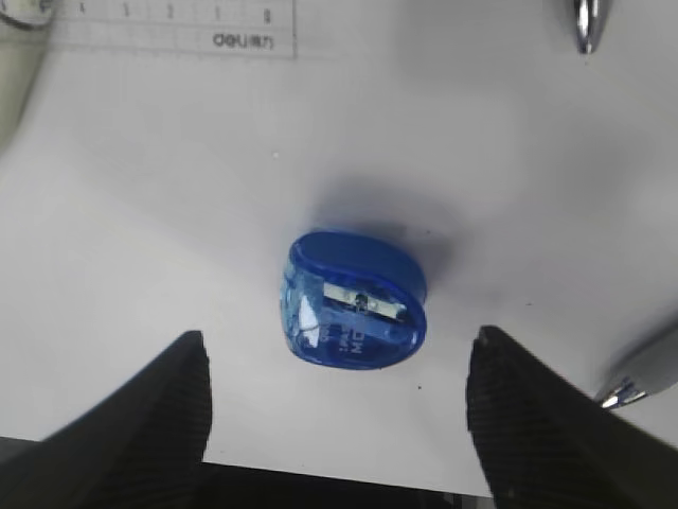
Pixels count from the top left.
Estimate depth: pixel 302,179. 137 mm
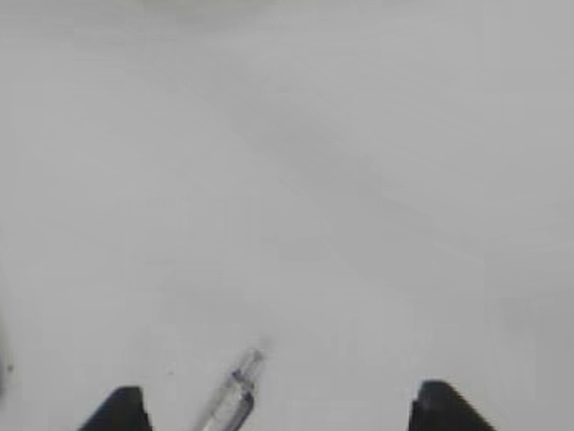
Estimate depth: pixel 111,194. 323 mm
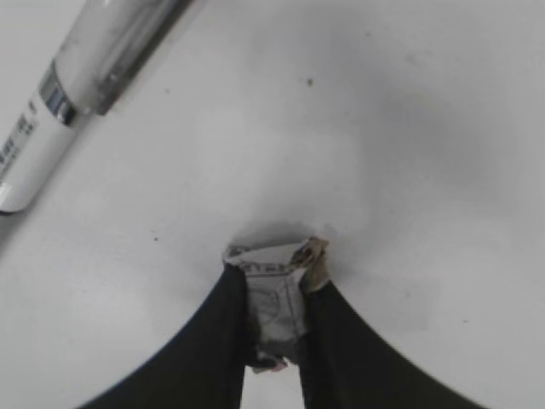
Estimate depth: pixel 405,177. 106 mm
